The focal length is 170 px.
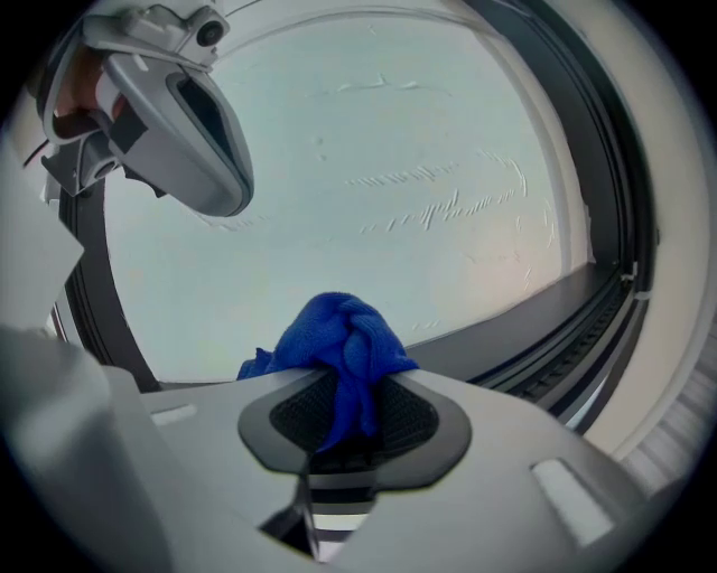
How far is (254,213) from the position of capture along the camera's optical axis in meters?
0.122

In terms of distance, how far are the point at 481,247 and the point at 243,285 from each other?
215 mm

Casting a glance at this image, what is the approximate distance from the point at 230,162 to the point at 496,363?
0.646ft

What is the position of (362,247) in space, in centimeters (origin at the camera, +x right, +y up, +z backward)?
(0.3, 2.7, -12.9)

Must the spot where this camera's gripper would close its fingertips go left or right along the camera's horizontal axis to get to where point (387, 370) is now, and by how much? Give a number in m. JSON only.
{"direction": "right", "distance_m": 0.023}

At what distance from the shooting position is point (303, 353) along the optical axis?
9.4 cm

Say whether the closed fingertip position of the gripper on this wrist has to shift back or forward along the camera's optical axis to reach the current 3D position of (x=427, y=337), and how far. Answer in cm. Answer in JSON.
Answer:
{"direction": "forward", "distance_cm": 4.0}

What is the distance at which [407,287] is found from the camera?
0.137 meters

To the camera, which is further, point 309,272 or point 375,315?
point 309,272

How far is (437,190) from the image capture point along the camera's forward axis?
12.0 centimetres

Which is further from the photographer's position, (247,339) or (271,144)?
(247,339)

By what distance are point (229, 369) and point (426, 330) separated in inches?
8.69

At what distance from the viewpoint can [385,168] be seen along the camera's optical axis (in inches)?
4.57

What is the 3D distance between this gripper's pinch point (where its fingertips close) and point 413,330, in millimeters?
69

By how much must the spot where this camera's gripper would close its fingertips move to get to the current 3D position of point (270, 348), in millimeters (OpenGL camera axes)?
(-80, -12, -42)

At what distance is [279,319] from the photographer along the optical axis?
142mm

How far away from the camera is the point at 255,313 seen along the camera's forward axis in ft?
0.461

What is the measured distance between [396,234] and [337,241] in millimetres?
46

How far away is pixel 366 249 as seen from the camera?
13.0 cm

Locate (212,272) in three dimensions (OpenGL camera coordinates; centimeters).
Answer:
(-14.0, 0.9, -13.2)

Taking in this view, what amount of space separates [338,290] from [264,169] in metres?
0.120

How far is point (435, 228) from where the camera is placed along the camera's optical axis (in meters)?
0.127

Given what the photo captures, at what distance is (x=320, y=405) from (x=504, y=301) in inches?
7.36

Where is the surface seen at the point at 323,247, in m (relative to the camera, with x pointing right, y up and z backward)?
(-0.028, 0.027, -0.129)
